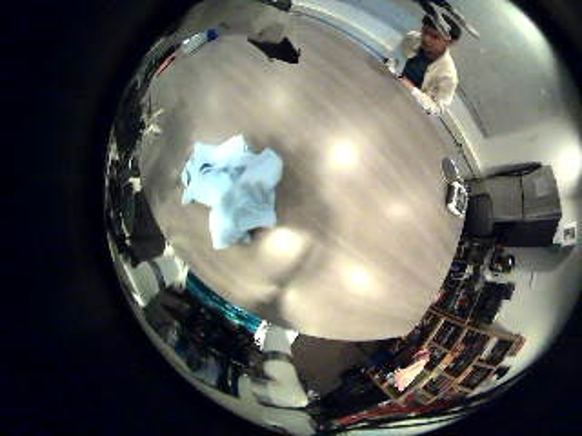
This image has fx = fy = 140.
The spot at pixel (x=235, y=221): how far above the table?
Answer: roughly 6.1 cm
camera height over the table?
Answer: roughly 37.1 cm
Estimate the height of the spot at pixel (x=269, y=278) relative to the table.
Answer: roughly 0.0 cm
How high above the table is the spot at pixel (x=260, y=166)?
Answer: roughly 8.6 cm
